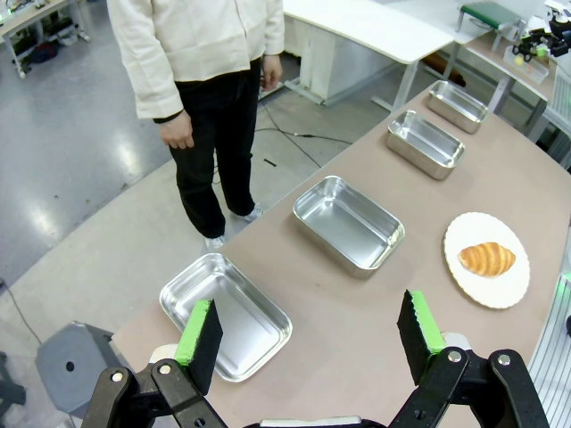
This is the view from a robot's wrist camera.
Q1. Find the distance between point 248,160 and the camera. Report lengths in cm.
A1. 125.8 centimetres

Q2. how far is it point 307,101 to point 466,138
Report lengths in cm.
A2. 167.1 centimetres

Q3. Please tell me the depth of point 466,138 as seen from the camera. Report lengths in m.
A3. 0.800 metres

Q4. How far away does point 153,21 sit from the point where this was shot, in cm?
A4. 56.7 centimetres

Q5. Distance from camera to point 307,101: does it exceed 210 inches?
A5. no

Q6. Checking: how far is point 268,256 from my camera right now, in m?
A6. 0.564 metres

